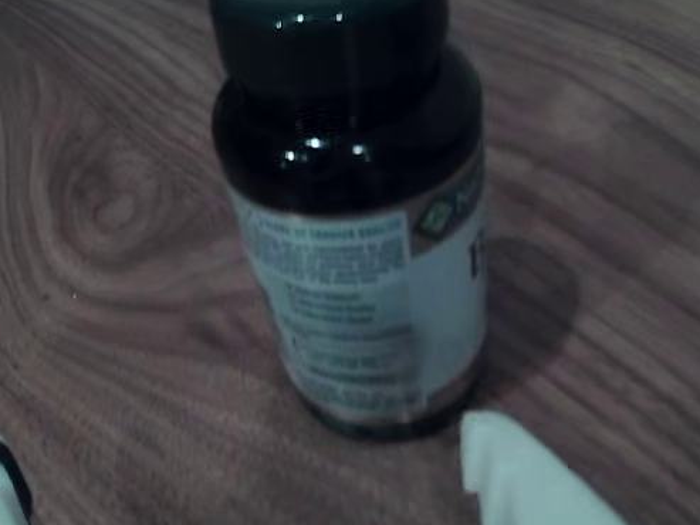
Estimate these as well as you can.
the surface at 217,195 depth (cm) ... 30.1
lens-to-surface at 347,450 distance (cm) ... 21.6
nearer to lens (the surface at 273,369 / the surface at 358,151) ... surface at 358,151
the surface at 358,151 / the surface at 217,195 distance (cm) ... 17.4
